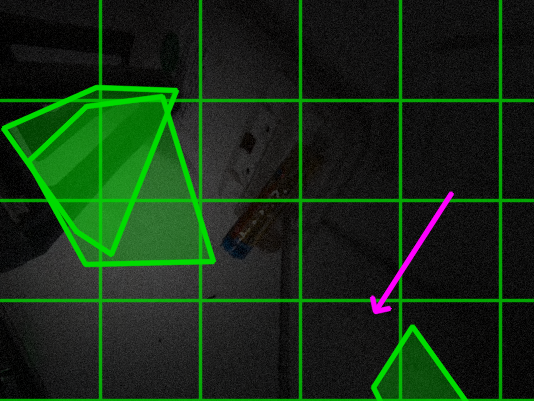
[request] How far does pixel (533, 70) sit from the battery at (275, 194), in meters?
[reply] My estimate is 0.074 meters.
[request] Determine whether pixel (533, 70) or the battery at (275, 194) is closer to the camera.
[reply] It looks like pixel (533, 70) is nearer.
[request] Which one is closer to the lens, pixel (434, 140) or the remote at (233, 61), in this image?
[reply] That's pixel (434, 140).
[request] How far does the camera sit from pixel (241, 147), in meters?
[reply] Around 0.146 meters.
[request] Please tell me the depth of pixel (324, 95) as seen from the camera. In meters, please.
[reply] Roughly 0.132 meters.
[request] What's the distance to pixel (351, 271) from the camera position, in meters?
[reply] That's 0.132 meters.
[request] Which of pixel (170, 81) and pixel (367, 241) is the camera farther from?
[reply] Pixel (170, 81) is the farther one.
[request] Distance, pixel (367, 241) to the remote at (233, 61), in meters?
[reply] approx 0.071 meters
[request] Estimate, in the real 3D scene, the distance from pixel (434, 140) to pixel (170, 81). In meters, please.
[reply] 0.104 meters or so.
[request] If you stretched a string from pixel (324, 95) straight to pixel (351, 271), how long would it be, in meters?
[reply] I get 0.051 meters.
